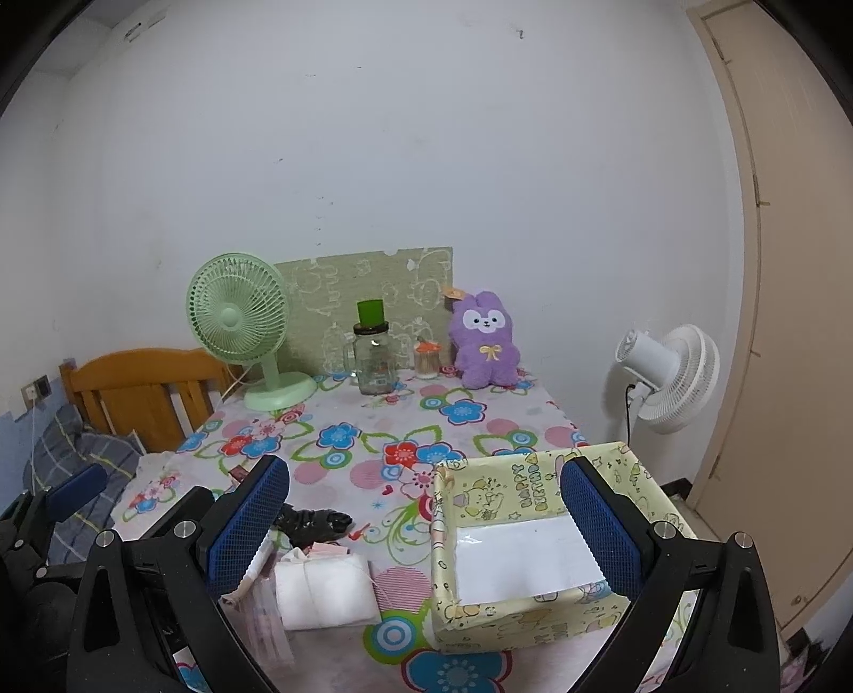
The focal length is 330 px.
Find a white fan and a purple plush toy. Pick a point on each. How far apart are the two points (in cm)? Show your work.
White fan: at (676, 371), depth ≈ 61.4 cm
Purple plush toy: at (481, 325), depth ≈ 67.0 cm
Offset in the image plane ≈ 49.4 cm
Depth offset = 67.0 - 61.4 = 5.6 cm
Straight-line distance = sqrt(offset in the image plane^2 + depth offset^2) = sqrt(49.4^2 + 5.6^2) = 49.7 cm
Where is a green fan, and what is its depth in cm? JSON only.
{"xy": [238, 311], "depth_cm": 50.3}
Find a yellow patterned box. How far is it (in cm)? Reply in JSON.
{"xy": [501, 489], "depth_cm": 29.3}
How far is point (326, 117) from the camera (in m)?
0.578
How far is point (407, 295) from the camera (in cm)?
74.3
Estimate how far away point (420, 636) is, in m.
0.206
